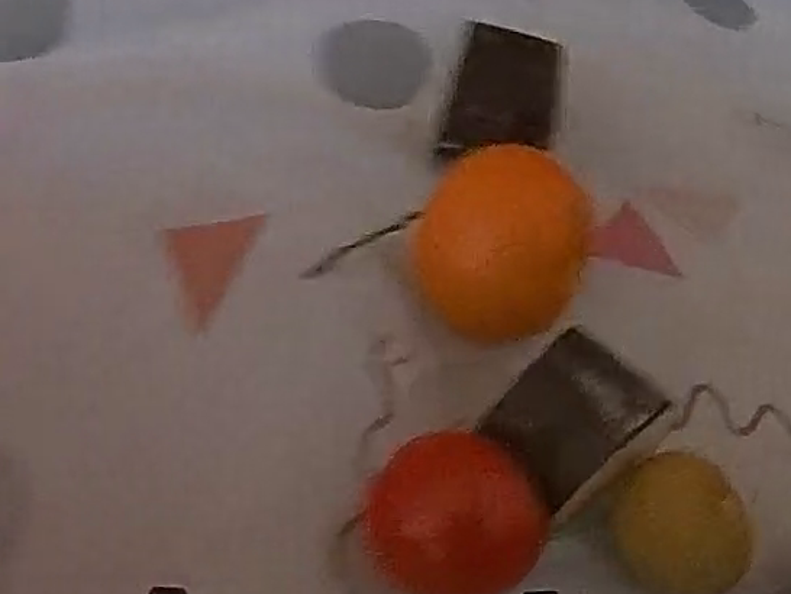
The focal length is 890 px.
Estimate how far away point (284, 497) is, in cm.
16.3
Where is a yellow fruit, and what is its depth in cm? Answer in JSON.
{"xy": [683, 528], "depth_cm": 14.6}
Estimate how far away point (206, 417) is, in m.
0.171
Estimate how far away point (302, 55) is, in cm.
23.3
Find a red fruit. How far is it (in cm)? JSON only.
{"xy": [457, 520], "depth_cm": 14.2}
